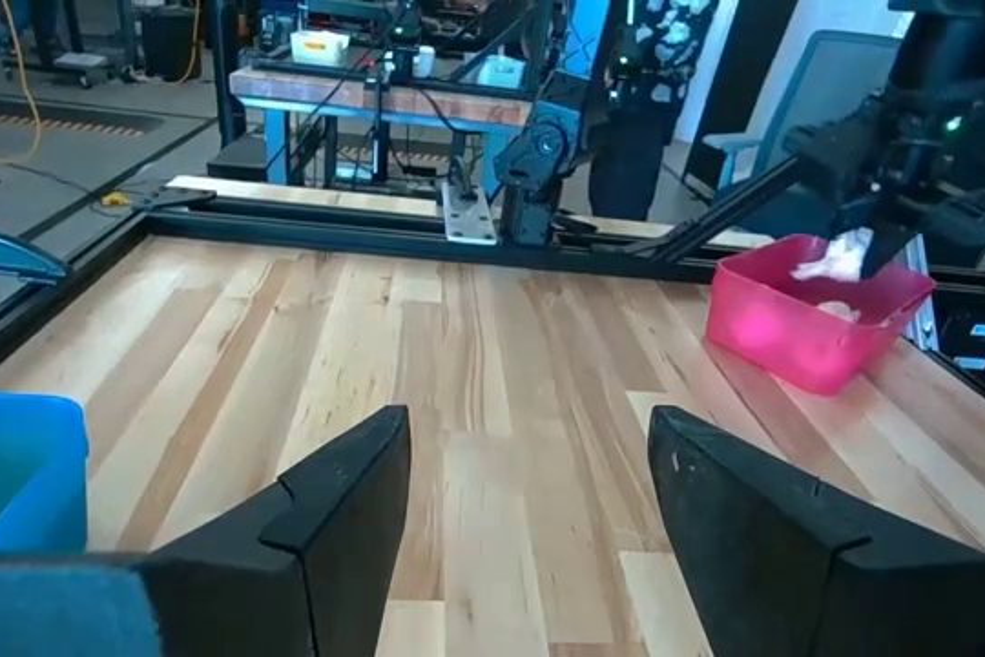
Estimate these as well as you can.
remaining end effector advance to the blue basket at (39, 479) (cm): 8
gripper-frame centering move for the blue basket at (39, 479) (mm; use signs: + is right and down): -172, 67
